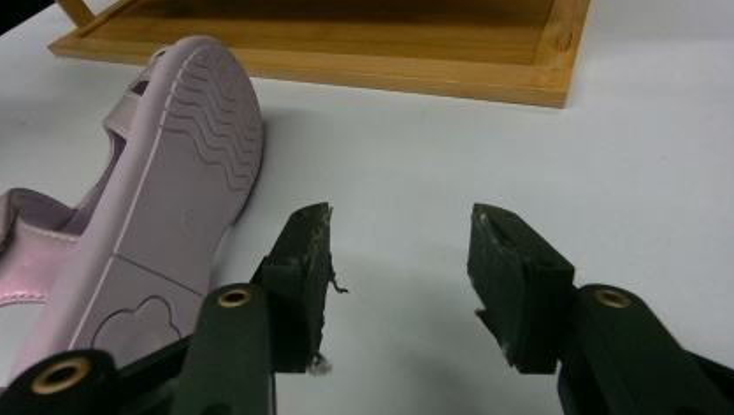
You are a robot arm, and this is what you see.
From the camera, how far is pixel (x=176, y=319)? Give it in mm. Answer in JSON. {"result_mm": 135}
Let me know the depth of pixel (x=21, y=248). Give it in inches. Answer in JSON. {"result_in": 4.5}
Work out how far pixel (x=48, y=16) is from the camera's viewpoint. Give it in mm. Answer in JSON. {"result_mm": 466}
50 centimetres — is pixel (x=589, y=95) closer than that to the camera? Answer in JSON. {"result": true}
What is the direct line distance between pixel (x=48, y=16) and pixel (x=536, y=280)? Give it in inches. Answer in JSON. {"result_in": 24.7}
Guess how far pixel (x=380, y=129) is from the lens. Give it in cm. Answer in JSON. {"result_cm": 20.8}
